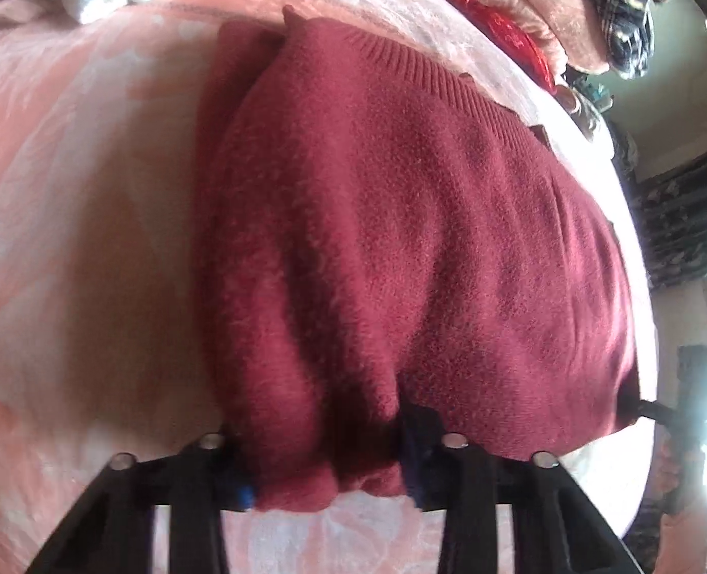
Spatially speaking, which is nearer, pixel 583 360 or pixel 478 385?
pixel 478 385

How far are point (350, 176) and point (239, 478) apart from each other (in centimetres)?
11.6

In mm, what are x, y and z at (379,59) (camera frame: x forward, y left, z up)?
(162, -19, 145)

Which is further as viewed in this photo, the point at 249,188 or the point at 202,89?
the point at 202,89

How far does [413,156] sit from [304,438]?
0.132m

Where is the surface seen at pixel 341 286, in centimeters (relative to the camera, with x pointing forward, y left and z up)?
(9.8, 0.4, 0.0)

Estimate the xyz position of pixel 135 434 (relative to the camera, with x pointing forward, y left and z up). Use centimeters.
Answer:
(8.2, 7.7, -5.2)

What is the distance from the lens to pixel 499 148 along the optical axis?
0.187 metres

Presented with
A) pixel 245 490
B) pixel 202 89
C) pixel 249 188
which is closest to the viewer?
pixel 245 490

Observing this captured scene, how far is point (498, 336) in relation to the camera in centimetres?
14.9

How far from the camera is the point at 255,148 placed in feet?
0.325

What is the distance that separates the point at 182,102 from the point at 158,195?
6.0 cm

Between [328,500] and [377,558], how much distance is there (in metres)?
0.064

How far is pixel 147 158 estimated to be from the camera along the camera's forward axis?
0.357ft

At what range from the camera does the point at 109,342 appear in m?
0.086

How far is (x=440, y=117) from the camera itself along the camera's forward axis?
0.165 meters

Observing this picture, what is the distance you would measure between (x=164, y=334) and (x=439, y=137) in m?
0.165

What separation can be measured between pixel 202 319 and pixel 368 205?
77 millimetres

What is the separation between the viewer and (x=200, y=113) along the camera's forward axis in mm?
118

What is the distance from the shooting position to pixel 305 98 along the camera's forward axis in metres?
0.107

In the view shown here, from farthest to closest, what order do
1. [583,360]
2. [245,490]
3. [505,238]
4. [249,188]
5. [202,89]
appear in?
[583,360]
[505,238]
[202,89]
[249,188]
[245,490]

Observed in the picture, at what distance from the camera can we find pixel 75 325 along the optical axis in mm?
80

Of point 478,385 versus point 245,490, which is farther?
point 478,385
